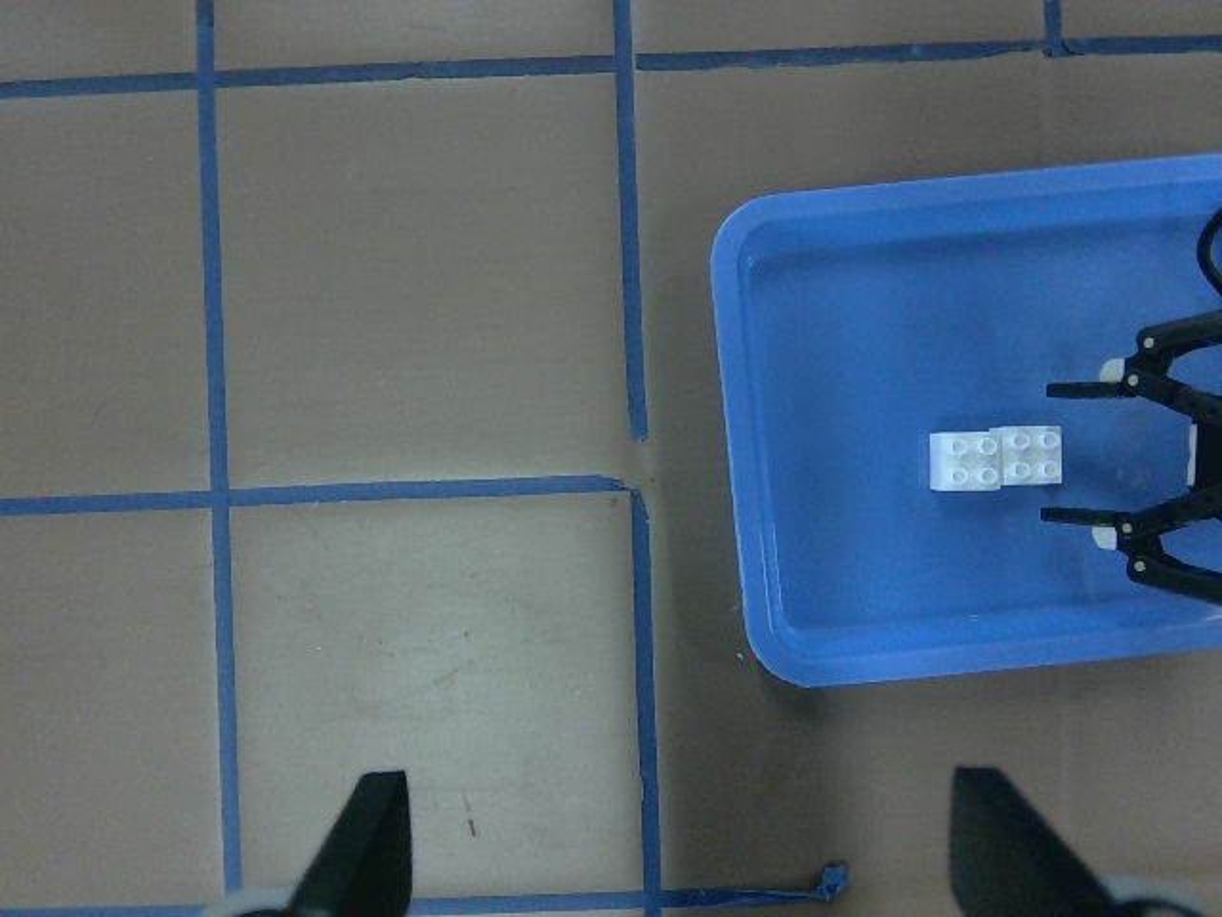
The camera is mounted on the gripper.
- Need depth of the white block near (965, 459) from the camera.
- Approx. 48.6cm
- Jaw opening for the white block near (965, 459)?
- Approx. 3.6cm
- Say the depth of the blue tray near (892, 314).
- Approx. 50.7cm
